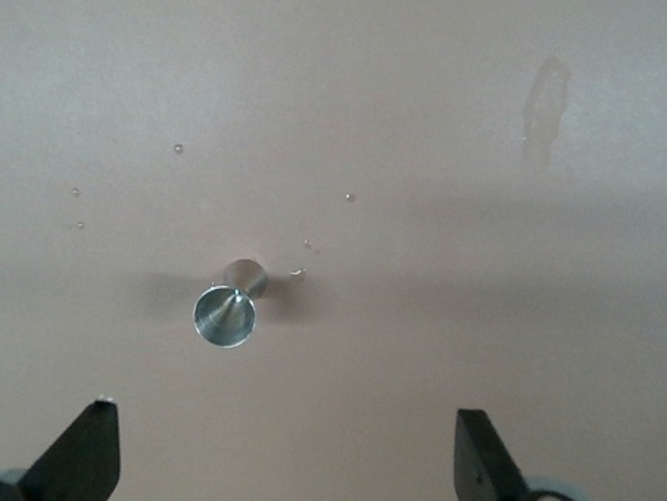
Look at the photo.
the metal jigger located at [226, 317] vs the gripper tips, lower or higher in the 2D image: higher
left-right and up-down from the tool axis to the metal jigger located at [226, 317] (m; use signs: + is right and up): -0.07, -0.04
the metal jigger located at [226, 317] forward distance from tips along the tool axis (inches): 11
